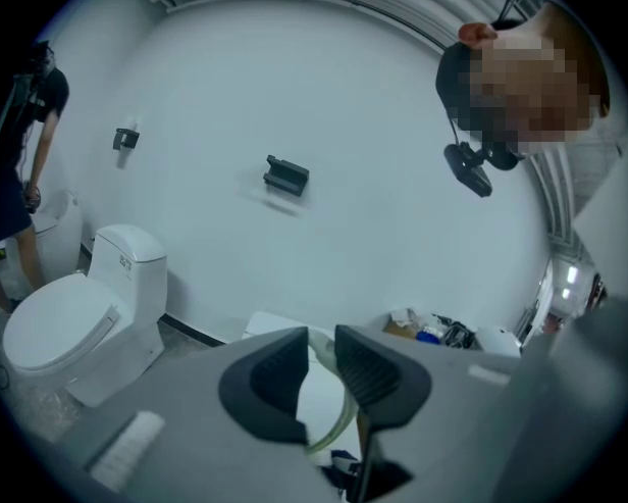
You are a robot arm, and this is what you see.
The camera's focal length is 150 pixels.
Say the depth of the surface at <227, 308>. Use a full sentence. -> Measured from the camera, the surface at <227, 308> is 29.7in away.
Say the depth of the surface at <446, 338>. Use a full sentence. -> Measured from the camera, the surface at <446, 338> is 20.9in away.
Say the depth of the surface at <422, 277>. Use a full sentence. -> Measured from the camera, the surface at <422, 277> is 29.5in away.
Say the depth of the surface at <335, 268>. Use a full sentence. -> Measured from the camera, the surface at <335, 268> is 28.4in away.
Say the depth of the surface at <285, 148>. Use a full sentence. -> Measured from the camera, the surface at <285, 148> is 23.5in away.
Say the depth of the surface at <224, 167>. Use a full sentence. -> Measured from the camera, the surface at <224, 167> is 23.7in away.
